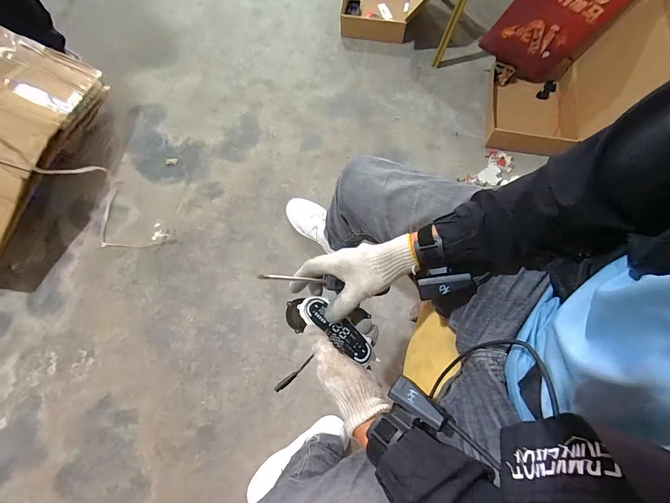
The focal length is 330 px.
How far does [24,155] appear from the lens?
85.2 centimetres

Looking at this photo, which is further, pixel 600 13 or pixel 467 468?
pixel 600 13

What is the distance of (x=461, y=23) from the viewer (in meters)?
1.209

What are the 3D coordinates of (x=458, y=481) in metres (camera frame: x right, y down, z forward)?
(0.117, 0.218, 0.309)

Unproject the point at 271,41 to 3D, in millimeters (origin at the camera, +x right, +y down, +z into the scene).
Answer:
(-246, -814, 1261)

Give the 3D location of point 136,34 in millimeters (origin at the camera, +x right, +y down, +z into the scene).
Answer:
(-749, -817, 1228)

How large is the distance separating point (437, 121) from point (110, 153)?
1.133m

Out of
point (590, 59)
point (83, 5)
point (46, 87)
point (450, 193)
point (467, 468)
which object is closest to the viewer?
point (467, 468)

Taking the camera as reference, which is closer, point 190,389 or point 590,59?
point 190,389

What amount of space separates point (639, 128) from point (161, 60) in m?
1.454

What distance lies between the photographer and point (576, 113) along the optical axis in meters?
1.178

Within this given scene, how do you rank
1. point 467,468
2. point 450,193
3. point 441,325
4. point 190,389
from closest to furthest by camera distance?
point 467,468 < point 450,193 < point 441,325 < point 190,389

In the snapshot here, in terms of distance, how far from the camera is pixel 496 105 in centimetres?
118.1

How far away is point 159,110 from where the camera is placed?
3.791 feet

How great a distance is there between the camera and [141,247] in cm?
98.8

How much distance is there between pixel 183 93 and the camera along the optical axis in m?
1.186

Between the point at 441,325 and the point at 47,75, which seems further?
the point at 47,75

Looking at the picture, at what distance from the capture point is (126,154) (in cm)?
111.7

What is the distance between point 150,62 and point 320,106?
68.8 centimetres

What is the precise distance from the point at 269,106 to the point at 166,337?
836mm

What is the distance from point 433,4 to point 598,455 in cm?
144.8

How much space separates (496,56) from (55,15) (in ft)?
5.682

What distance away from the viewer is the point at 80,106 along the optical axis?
97.0 cm
